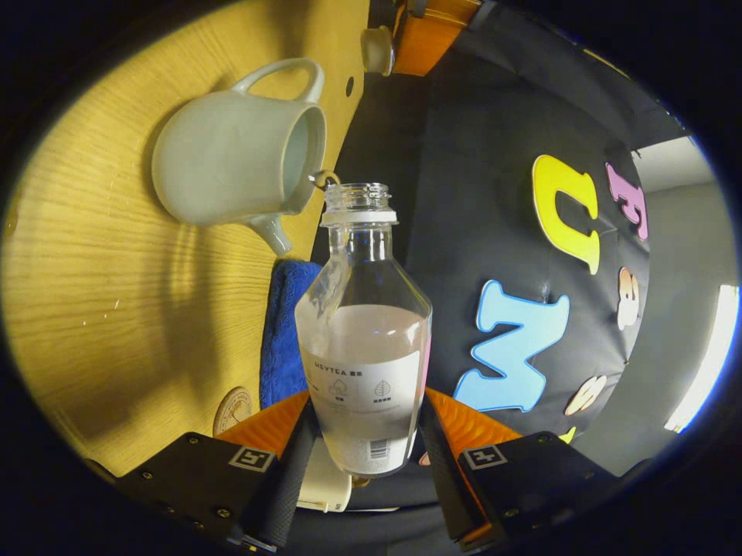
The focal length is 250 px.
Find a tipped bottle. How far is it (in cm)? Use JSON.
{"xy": [363, 340], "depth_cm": 8.4}
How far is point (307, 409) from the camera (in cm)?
10.9
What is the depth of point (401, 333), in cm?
8.6
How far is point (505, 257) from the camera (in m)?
0.430
